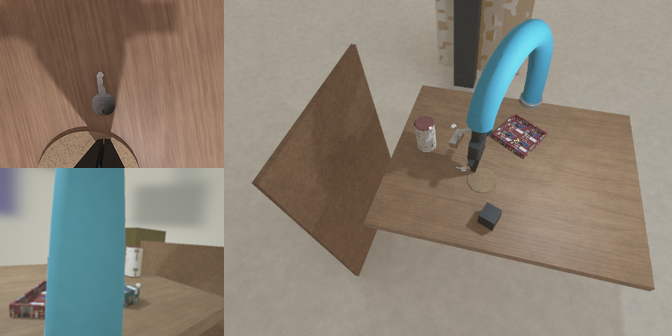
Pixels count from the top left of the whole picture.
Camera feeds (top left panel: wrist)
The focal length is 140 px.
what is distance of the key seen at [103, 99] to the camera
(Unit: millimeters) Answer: 119
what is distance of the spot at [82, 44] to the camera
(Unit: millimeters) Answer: 118
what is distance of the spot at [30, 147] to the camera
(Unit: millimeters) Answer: 130
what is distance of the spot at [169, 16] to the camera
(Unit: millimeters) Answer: 113
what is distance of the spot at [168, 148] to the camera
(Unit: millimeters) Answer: 126
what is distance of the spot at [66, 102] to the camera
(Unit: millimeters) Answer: 124
